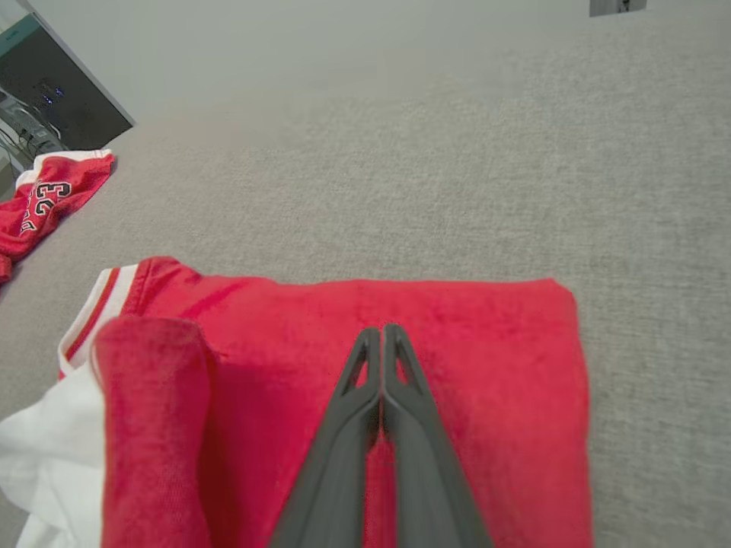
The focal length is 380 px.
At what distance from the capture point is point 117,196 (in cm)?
34.5

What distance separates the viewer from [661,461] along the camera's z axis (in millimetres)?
96

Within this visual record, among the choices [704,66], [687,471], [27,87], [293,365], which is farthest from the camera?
[27,87]

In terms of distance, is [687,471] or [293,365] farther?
[293,365]

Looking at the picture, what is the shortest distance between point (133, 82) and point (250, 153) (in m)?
0.758

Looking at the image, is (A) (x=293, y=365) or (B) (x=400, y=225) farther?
(B) (x=400, y=225)

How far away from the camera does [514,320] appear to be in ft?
0.396

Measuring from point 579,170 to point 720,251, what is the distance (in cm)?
6.2

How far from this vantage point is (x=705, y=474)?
0.298ft

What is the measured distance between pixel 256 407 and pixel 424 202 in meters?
0.118

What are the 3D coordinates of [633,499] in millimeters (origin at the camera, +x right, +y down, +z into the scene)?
(70, 59, 94)

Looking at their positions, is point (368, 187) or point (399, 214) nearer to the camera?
point (399, 214)

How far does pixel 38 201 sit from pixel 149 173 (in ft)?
0.371

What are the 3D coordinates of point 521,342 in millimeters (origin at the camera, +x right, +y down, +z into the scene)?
(49, 21, 117)

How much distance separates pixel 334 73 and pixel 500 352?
31.1 centimetres

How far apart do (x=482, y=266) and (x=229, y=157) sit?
0.232 metres

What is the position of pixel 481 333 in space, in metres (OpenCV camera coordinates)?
(0.038, 0.019, 0.122)

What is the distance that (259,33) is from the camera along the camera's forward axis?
2.101ft

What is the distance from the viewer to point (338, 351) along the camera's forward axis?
0.440 feet

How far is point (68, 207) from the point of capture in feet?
1.201

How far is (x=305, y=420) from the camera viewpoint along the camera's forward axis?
12.3 cm

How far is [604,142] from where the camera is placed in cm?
16.7

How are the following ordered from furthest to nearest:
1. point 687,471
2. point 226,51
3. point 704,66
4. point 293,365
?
point 226,51, point 704,66, point 293,365, point 687,471
